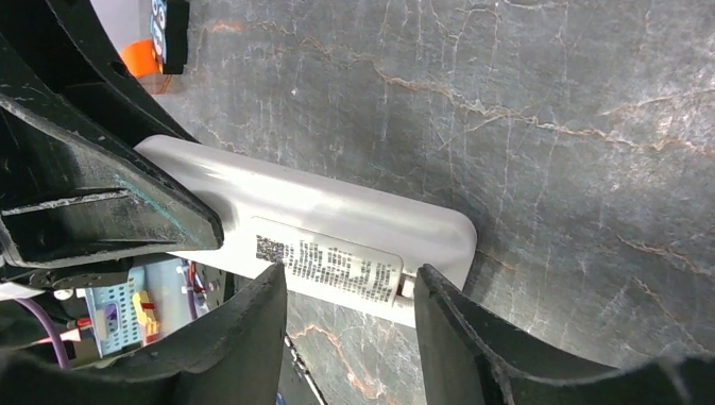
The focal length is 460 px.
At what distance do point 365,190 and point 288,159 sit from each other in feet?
0.41

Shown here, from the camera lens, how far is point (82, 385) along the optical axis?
4.2 cm

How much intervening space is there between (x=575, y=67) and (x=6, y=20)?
0.643ft

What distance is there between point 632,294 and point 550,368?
0.07 m

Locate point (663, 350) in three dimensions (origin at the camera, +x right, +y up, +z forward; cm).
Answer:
(7.9, -3.8, 11.6)

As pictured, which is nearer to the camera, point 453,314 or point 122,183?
point 453,314

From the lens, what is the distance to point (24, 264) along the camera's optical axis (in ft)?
0.56

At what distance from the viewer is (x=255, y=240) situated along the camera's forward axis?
0.16 meters

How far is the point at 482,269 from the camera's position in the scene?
162mm

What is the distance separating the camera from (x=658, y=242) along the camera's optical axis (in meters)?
0.11

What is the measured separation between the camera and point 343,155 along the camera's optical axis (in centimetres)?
22.5

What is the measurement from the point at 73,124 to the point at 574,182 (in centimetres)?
15.9

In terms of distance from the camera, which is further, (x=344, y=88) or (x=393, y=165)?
(x=344, y=88)

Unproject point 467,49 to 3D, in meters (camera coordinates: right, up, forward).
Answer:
(0.037, 0.050, 0.154)

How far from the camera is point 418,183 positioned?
18.4 cm

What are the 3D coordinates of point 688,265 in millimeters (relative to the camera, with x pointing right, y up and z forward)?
(80, -15, 109)

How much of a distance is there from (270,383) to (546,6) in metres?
0.13

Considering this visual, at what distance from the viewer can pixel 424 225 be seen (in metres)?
0.15

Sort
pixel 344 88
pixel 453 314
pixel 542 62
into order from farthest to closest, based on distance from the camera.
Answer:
pixel 344 88 > pixel 542 62 > pixel 453 314

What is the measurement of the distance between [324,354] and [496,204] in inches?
6.58

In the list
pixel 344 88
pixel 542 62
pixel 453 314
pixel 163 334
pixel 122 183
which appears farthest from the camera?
pixel 163 334

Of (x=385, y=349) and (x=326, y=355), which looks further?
(x=326, y=355)

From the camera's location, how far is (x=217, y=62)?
34.6 cm
